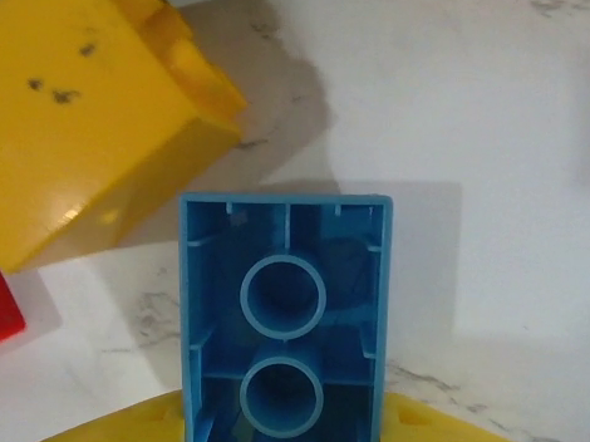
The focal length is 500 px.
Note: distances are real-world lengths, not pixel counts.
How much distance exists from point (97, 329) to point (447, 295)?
73 mm

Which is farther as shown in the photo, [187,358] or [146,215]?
[146,215]

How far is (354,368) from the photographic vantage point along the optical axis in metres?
0.08

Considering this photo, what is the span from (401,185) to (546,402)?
0.164 ft

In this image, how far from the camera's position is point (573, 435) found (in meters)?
0.09

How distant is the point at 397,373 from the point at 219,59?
0.234ft

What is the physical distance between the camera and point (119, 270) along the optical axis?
0.10 meters

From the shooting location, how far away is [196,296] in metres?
0.08

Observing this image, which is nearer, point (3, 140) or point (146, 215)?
point (3, 140)

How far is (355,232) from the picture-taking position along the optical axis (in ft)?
0.28

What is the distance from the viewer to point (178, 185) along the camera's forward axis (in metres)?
0.10

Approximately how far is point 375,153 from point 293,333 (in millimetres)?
39

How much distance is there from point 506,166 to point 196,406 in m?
0.07

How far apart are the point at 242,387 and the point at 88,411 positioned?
1.97 inches

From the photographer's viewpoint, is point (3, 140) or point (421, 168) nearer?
point (3, 140)

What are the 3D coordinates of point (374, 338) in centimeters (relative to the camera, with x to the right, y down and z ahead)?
(1.2, 1.8, 7.4)

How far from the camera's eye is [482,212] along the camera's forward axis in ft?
0.31

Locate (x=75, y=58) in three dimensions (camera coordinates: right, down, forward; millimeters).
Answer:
(-31, -23, 68)

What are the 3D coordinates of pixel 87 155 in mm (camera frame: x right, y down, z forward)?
(-29, -9, 69)

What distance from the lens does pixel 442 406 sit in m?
0.10

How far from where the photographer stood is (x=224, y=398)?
0.09m
